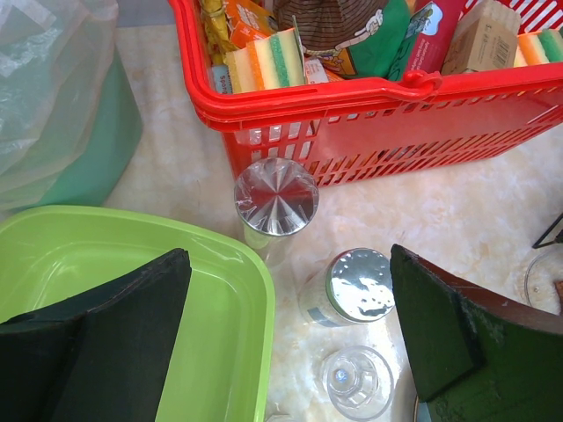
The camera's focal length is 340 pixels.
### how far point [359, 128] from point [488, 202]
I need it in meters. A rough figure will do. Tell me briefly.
From point [359, 128] to point [488, 202] it is 0.30 meters.

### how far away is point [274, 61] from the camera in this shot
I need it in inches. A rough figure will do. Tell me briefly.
Point [274, 61] lies at roughly 12 inches from the camera.

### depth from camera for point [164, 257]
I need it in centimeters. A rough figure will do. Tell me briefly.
Point [164, 257] is at a depth of 13 centimeters.

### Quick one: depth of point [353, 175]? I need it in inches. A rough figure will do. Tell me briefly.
From where the picture was taken, point [353, 175] is about 17 inches away.

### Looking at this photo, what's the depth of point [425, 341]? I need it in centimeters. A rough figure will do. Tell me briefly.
The z-distance from the camera to point [425, 341] is 11 centimeters.

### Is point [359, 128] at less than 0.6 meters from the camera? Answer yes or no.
Yes

